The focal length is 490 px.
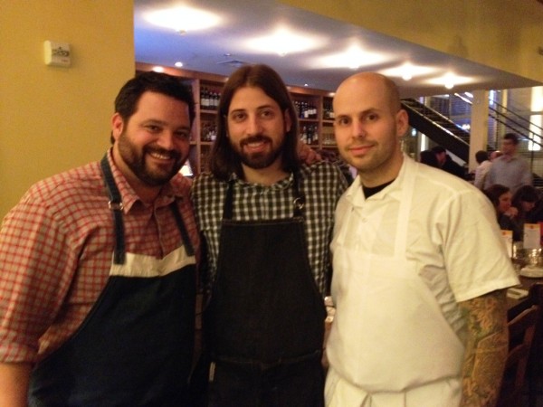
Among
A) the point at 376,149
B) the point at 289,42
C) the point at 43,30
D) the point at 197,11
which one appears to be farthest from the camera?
the point at 289,42

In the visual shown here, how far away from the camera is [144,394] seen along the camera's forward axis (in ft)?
4.42

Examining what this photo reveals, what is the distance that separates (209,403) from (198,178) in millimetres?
755

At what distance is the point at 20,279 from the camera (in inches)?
46.1

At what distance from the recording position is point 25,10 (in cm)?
252

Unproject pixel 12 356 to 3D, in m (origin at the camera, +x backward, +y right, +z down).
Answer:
(-1.15, -0.61, 0.36)

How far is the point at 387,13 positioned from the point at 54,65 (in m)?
3.40

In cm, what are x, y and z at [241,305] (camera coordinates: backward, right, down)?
(-155, -10, 32)

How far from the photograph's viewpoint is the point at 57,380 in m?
1.28

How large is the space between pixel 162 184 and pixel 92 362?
518mm

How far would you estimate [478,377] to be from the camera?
4.24ft

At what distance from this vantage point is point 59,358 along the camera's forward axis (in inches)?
49.8

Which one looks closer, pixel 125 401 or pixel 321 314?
pixel 125 401

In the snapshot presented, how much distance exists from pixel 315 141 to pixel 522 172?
324 cm

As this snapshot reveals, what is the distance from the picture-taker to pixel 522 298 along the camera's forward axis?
274 centimetres

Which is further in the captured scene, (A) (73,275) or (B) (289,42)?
(B) (289,42)

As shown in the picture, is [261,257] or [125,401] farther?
[261,257]

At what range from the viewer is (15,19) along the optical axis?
8.18 ft

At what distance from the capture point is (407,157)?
5.05 ft

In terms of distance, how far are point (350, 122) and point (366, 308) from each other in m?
0.56

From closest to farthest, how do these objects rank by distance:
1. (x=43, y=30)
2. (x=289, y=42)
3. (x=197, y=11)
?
(x=43, y=30)
(x=197, y=11)
(x=289, y=42)

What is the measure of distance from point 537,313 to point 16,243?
7.07 feet

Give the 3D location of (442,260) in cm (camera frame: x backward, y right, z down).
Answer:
(-135, 47, 16)
